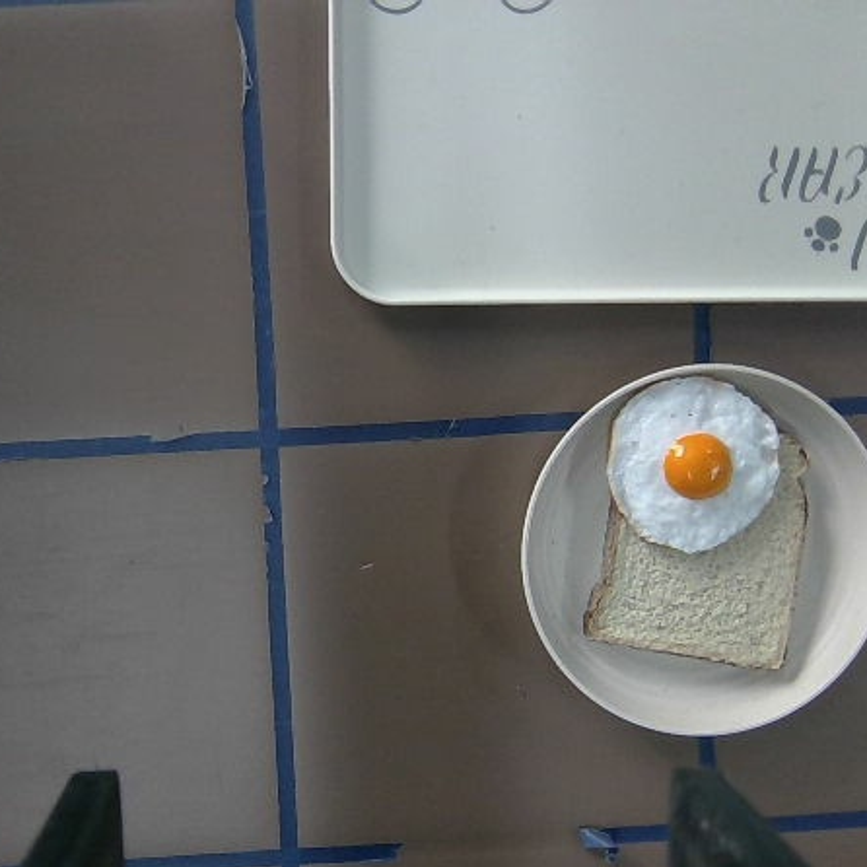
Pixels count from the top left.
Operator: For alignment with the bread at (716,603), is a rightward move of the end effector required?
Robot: Yes
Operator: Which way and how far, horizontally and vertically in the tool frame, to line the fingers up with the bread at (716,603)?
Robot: It's 8.0 inches right and 2.0 inches down.
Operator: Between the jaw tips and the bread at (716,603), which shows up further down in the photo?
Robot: The jaw tips are further down in the photo.
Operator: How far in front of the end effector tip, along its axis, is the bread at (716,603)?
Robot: 12.7 inches ahead.
